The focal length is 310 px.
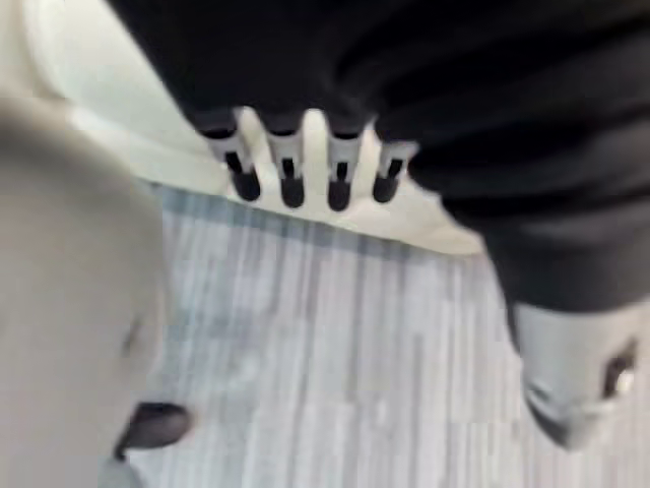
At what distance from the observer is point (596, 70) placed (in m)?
0.063

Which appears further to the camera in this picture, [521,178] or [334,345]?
[334,345]

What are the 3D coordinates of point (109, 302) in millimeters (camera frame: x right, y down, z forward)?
(-117, 25, 161)

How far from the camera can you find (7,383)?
123 millimetres

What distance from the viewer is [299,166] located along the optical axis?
0.524 ft

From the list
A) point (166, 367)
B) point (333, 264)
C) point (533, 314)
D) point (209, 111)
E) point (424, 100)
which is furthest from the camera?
point (333, 264)

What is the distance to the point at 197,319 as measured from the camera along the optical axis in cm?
55.9

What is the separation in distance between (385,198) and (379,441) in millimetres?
721

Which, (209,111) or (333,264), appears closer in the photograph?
(209,111)

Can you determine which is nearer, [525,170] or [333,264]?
[525,170]

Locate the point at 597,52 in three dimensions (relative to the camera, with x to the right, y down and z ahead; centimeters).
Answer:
(5.3, -4.1, 6.1)

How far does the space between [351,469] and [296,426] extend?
7.11 inches

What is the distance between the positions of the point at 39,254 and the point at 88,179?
0.148 feet

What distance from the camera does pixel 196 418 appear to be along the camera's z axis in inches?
21.31

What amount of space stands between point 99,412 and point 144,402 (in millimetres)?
422

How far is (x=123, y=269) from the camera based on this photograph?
169mm

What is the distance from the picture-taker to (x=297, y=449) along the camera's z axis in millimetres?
627

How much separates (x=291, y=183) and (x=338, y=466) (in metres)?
0.708

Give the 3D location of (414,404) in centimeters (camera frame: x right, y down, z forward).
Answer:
(21.1, 38.7, 79.4)

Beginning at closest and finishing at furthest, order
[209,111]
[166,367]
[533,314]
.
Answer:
1. [209,111]
2. [533,314]
3. [166,367]

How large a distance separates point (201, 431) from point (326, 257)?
408 millimetres

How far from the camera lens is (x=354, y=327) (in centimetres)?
72.7

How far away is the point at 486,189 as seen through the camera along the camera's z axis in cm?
7.4
